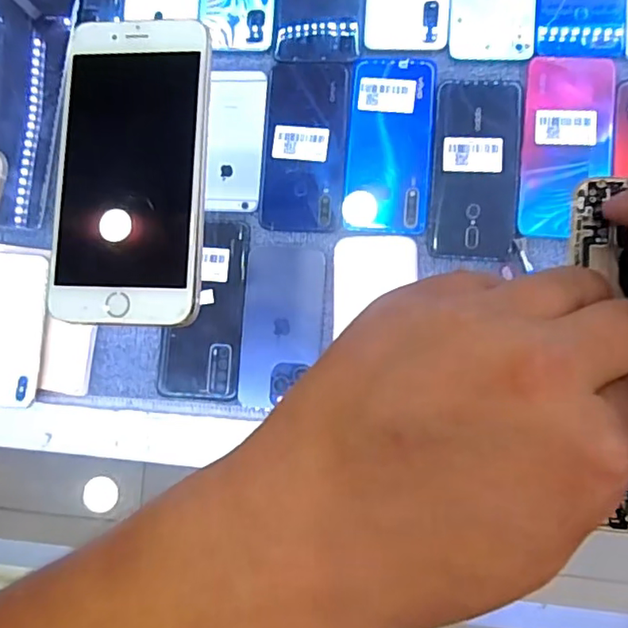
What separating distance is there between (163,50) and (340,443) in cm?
19.1

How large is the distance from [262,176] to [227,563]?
420 mm

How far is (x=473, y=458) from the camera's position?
0.145 meters

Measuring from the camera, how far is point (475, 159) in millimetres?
498

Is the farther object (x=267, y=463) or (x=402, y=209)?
(x=402, y=209)

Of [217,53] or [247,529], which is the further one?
[217,53]

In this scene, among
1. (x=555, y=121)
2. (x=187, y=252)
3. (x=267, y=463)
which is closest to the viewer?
(x=267, y=463)

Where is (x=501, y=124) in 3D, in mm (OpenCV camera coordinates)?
(165, -168, 500)

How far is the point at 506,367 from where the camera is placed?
0.492 ft

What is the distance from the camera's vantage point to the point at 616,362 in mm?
165

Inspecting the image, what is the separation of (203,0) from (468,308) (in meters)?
0.497

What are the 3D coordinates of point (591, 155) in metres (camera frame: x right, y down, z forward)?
(0.239, -0.137, 0.490)

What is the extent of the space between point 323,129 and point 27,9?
20.52 inches

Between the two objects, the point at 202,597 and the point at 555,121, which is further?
the point at 555,121

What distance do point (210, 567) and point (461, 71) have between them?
48.3cm

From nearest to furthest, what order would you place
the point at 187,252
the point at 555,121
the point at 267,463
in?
the point at 267,463, the point at 187,252, the point at 555,121

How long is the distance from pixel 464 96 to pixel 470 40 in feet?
0.171

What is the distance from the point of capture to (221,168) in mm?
527

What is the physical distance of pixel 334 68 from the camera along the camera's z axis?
1.713 ft

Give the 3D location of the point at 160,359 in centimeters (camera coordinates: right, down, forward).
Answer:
(-14.1, 4.1, 52.8)

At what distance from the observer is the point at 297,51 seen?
0.528 m

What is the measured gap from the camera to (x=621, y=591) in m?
0.725

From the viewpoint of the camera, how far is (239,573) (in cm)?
15.2
